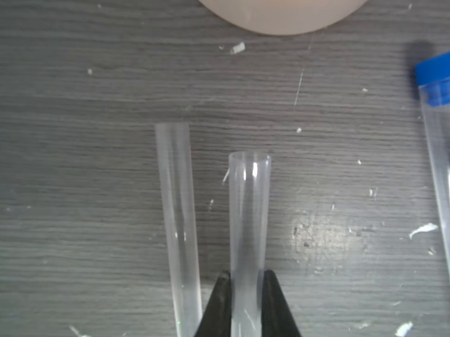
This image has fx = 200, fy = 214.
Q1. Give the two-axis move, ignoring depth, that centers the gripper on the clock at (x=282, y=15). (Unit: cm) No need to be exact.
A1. 2 centimetres to the right, then 11 centimetres up

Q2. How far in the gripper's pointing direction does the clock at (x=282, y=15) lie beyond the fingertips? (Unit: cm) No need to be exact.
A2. Around 5 centimetres

